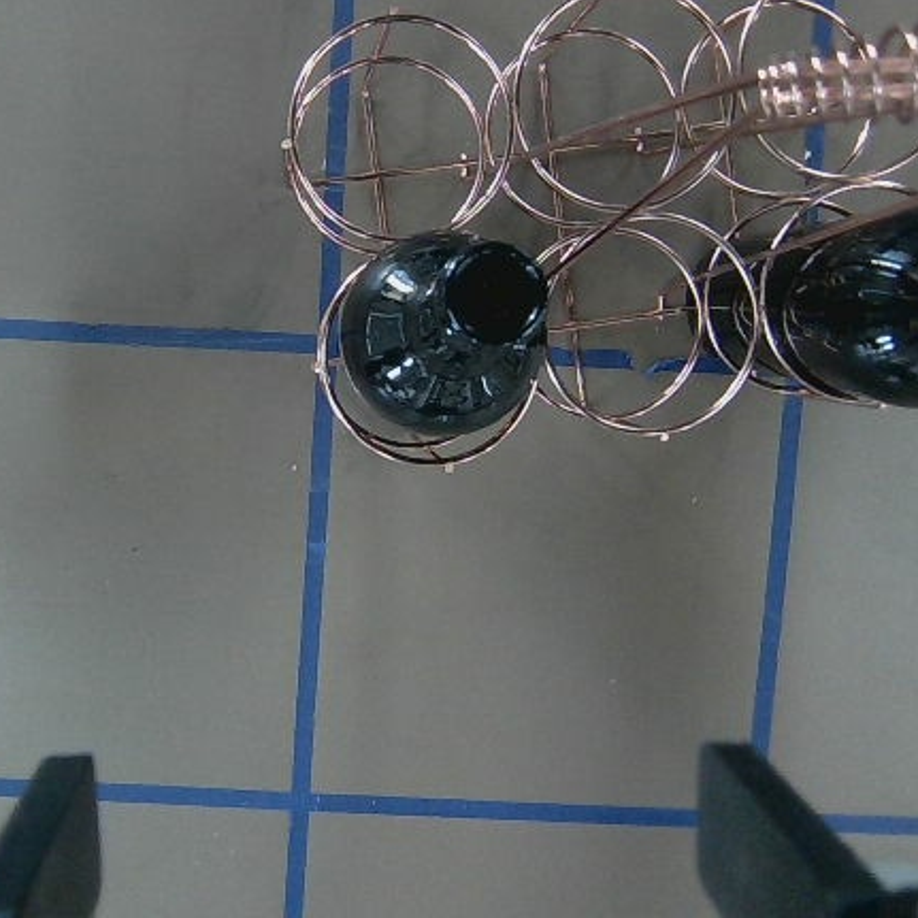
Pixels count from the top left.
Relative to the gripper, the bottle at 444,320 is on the right.
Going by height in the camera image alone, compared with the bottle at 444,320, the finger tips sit lower.
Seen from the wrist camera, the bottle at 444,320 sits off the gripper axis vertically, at 7.2cm up.
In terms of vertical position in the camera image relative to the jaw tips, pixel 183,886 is further down.
